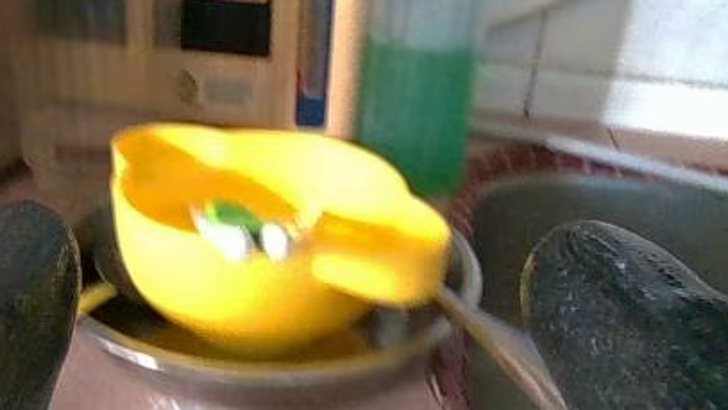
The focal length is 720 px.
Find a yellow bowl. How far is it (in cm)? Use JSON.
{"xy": [372, 251], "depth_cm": 22.3}
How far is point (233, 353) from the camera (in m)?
0.247
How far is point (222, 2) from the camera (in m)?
0.389
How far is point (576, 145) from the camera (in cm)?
46.8
